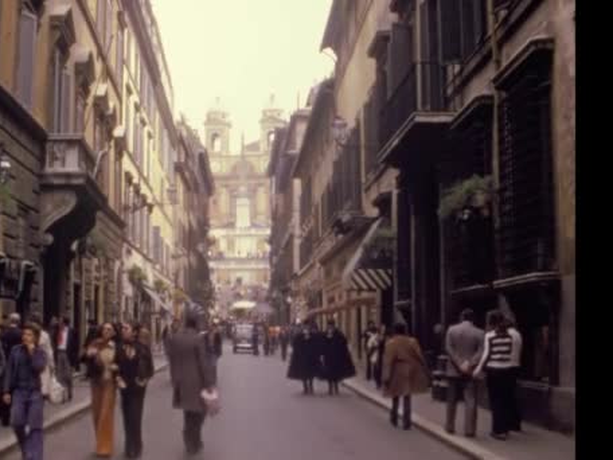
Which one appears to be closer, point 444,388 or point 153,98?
point 444,388

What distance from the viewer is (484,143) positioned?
20100 millimetres

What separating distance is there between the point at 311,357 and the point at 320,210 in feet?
86.9

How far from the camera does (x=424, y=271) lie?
82.2ft

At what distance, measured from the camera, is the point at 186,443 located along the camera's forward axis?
14642 millimetres

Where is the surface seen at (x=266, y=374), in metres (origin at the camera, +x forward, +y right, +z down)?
(38.42, -1.25, 4.57)

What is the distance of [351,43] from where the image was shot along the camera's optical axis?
41.9 metres

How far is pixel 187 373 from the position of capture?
47.2 feet

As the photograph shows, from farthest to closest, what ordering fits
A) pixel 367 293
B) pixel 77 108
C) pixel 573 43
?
pixel 367 293 → pixel 77 108 → pixel 573 43

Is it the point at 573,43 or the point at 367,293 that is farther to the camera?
the point at 367,293

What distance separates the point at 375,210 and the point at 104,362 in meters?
20.9

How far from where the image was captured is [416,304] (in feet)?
83.9

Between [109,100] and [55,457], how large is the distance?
23864mm

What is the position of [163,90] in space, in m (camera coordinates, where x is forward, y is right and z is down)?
(61.49, -7.26, -7.06)

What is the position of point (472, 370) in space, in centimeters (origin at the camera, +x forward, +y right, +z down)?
(1651, 224, 190)

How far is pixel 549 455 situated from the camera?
45.3 ft

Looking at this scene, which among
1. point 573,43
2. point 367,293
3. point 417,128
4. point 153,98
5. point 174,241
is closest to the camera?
point 573,43

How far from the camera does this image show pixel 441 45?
22.3 meters

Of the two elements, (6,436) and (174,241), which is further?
(174,241)

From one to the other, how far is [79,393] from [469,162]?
1045 cm

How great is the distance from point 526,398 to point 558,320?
1.62 metres

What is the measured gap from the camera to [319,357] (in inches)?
1128

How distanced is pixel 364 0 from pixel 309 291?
26.7m
